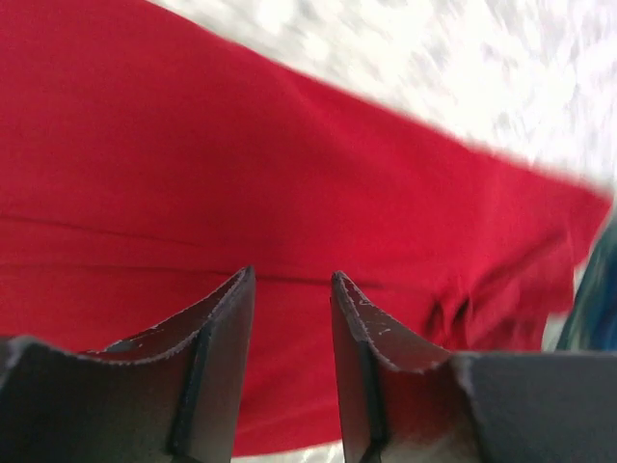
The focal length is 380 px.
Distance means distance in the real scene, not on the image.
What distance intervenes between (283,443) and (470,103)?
0.277m

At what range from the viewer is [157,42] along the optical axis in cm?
15.6

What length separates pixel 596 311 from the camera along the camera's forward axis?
45.8 cm

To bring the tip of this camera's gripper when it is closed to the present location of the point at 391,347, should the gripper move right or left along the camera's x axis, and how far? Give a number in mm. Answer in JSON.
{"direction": "right", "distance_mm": 23}

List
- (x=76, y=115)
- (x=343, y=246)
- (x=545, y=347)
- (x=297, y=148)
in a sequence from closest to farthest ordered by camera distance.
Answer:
(x=76, y=115)
(x=297, y=148)
(x=343, y=246)
(x=545, y=347)

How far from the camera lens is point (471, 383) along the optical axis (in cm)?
3.2

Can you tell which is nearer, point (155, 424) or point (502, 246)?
point (155, 424)

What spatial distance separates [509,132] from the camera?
30.9cm

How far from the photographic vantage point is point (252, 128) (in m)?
0.186

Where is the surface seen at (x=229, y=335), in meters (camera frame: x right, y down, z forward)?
(-0.021, 0.027, 0.102)

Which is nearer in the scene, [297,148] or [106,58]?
[106,58]

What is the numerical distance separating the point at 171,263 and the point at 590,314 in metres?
0.507

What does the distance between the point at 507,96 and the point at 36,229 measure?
1.061ft

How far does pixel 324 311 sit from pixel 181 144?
0.135 meters

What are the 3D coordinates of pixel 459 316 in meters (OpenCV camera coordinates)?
(0.131, 0.071, 0.323)

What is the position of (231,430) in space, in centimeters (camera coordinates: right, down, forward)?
(-2.2, 5.9, 11.2)

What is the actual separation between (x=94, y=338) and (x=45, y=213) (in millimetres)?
61

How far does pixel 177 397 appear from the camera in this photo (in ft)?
0.211

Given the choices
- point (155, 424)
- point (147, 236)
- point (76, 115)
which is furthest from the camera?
point (147, 236)

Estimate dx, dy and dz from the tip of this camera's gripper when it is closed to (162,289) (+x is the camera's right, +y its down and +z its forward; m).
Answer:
(-0.065, 0.010, 0.035)

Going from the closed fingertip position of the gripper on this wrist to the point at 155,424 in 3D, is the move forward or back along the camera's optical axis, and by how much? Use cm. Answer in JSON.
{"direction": "back", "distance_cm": 8.9}

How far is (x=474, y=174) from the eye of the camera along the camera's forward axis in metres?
0.287

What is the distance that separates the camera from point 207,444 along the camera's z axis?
0.085 m

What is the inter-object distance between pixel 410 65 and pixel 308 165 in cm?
9.7

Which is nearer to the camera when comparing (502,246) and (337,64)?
(337,64)

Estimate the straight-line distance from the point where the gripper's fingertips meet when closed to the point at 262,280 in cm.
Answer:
6.9

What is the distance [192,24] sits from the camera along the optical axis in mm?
161
